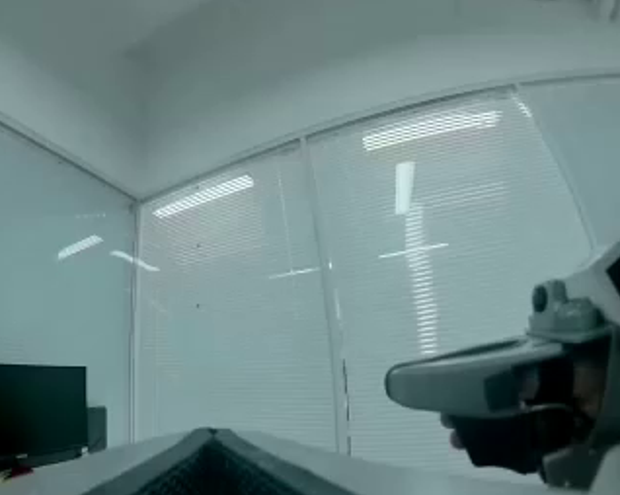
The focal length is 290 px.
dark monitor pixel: x=12, y=414
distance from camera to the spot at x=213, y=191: 5.7 ft
